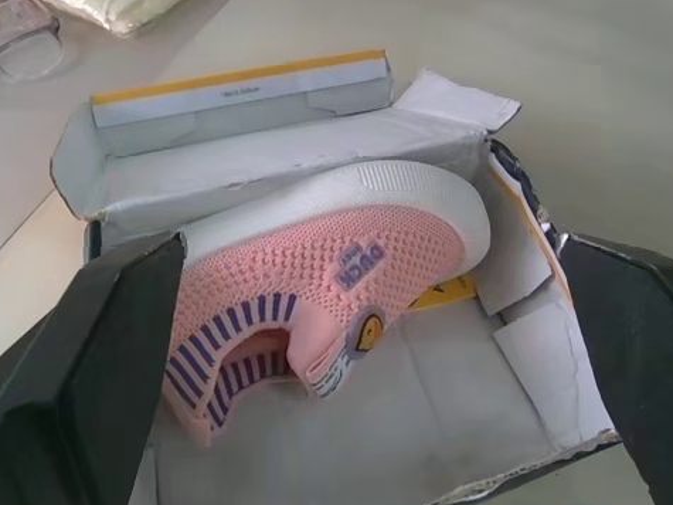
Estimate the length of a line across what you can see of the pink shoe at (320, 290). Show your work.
Actual size ≈ 7.2 cm
Endpoints: (281, 191), (350, 365)
Size in the image = √((350 - 281)² + (365 - 191)²) = 187 px
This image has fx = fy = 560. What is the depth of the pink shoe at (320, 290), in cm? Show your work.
Depth = focal length × actual size / size in the image = 560 × 7.2 / 187 = 21.6 cm
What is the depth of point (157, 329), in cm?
8.6
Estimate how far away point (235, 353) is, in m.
0.226
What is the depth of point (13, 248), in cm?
26.5
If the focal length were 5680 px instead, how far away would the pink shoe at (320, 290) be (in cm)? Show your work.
Depth = focal length × actual size / size in the image = 5680 × 7.2 / 187 = 218.7 cm
